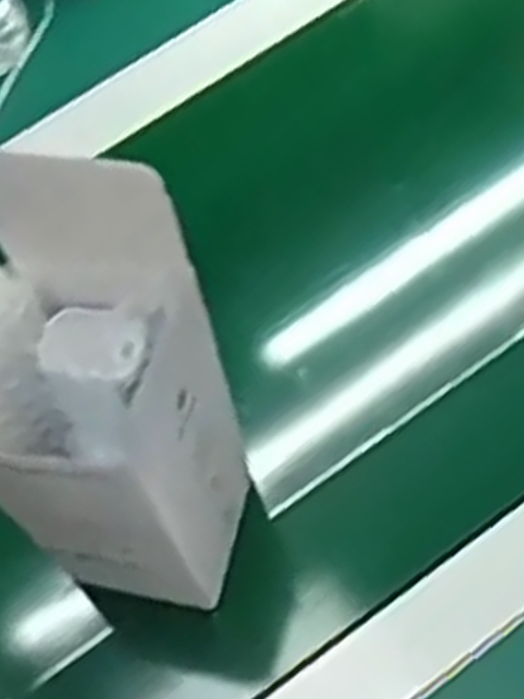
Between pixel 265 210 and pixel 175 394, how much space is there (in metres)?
0.84

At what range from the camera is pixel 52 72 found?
0.77 meters

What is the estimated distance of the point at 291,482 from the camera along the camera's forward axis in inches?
24.04

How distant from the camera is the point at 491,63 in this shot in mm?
1154

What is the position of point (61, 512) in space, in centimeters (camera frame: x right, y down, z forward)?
(-7.8, 6.3, 47.4)

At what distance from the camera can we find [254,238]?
4.207ft

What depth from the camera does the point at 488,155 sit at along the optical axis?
3.963 feet

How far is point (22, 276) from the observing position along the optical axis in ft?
1.48

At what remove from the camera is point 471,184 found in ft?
4.05

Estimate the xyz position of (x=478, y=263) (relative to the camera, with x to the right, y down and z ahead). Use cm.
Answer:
(11.3, -4.4, 63.2)

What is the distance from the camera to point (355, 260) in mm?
1292

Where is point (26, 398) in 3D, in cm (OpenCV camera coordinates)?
(-8.6, 1.8, 44.9)

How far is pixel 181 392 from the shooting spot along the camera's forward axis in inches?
17.86

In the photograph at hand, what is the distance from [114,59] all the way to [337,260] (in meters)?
0.54

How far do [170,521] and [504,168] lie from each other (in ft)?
2.69
